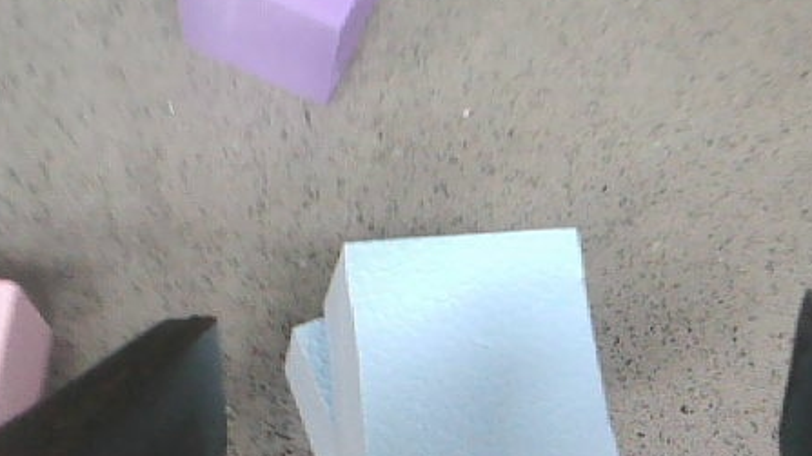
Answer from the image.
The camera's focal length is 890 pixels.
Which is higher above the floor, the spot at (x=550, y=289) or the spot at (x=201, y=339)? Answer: the spot at (x=201, y=339)
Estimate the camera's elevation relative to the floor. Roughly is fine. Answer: about 32 centimetres
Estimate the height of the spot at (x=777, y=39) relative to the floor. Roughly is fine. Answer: about 0 centimetres
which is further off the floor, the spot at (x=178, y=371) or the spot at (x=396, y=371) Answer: the spot at (x=178, y=371)
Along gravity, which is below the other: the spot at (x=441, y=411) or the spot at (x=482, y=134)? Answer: the spot at (x=482, y=134)
